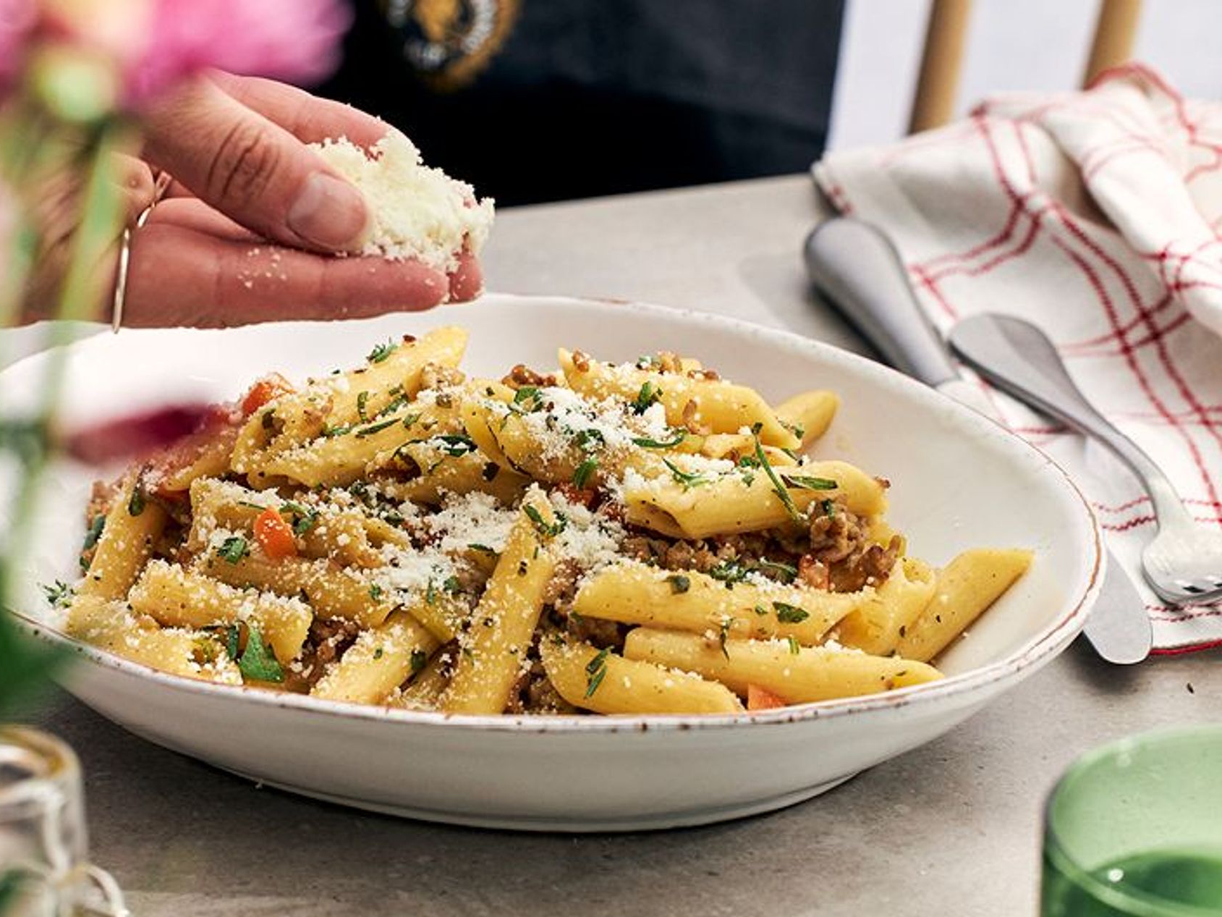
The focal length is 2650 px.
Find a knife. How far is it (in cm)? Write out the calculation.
Pixel: (927, 359)
Endpoints: (823, 225), (1144, 655)
Apparent span = sqrt((1144 - 823)^2 + (655 - 225)^2) = 537 px
Physical span: about 15.7 cm
Depth = focal length * physical span / apparent span = 2650 * 15.7 / 537 = 77.5 cm
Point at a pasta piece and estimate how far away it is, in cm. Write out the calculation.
Pixel: (779, 666)
Endpoints: (624, 646), (940, 677)
Apparent span = sqrt((940 - 624)^2 + (677 - 646)^2) = 318 px
Physical span: about 6.3 cm
Depth = focal length * physical span / apparent span = 2650 * 6.3 / 318 = 52.5 cm
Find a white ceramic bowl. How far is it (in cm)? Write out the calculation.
Pixel: (595, 753)
Endpoints: (27, 611), (1095, 587)
Apparent span = sqrt((1095 - 27)^2 + (611 - 587)^2) = 1068 px
Physical span: about 21.0 cm
Depth = focal length * physical span / apparent span = 2650 * 21.0 / 1068 = 52.1 cm
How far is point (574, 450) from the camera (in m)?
0.560
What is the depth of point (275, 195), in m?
0.506
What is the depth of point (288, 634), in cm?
53.8
